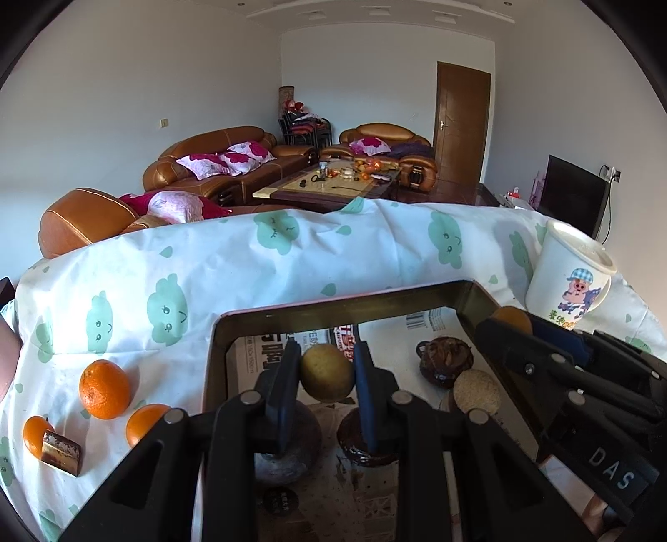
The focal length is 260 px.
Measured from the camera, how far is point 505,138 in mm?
2561

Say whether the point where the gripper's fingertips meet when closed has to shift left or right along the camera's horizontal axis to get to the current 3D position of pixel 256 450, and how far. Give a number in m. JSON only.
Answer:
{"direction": "left", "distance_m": 0.022}

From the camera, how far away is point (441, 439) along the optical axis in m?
0.063

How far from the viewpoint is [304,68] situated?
10.465ft

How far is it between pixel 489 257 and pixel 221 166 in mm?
2352

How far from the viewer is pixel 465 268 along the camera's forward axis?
0.251 meters

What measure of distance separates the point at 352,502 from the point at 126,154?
2757mm

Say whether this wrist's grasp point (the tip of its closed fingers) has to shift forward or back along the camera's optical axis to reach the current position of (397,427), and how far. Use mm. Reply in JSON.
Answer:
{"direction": "back", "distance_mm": 61}

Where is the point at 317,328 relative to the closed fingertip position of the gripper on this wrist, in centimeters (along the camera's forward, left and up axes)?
(5.7, 0.6, 0.3)

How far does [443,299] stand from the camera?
19.8 centimetres

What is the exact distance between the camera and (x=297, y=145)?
3232mm

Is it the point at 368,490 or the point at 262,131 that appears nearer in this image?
the point at 368,490

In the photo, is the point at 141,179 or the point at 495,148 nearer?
the point at 141,179

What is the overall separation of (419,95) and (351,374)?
4.454m

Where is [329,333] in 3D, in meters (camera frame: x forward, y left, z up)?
(0.190, -0.003, -0.036)

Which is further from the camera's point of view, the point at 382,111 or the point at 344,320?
the point at 382,111

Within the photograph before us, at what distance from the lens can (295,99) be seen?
3588 mm

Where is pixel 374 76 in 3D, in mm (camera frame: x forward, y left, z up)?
(3019, -776, 3336)

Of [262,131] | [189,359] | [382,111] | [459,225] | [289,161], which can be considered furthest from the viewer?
[382,111]

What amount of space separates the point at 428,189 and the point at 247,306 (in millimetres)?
3281

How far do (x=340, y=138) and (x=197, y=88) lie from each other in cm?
228.1

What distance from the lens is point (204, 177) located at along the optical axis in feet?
6.156

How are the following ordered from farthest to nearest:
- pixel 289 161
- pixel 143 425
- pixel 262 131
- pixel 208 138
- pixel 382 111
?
pixel 382 111
pixel 262 131
pixel 289 161
pixel 208 138
pixel 143 425

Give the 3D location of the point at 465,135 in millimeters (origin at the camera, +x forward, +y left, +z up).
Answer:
(3167, -2277, 2443)

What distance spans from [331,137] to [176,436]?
4.548 meters

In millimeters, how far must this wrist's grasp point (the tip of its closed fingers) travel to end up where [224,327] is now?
72

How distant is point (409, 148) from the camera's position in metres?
3.004
